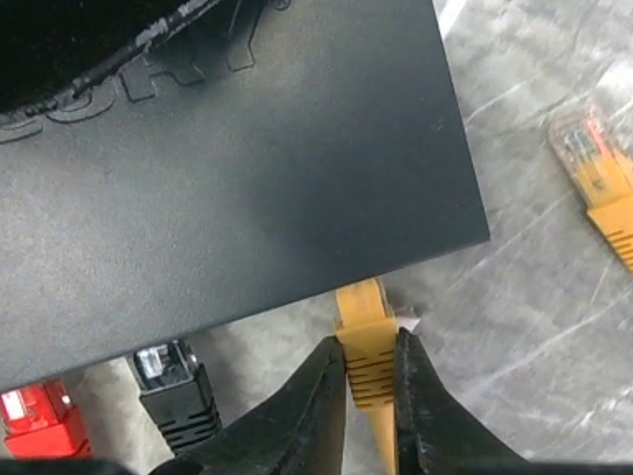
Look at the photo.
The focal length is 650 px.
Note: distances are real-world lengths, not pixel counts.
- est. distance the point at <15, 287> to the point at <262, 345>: 5.6 cm
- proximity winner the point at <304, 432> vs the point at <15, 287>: The point at <304, 432>
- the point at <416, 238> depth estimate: 12.1 cm
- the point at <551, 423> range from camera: 16.3 cm
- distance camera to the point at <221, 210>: 12.1 cm
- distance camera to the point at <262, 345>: 15.7 cm
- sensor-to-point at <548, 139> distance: 14.7 cm
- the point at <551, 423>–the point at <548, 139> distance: 7.4 cm
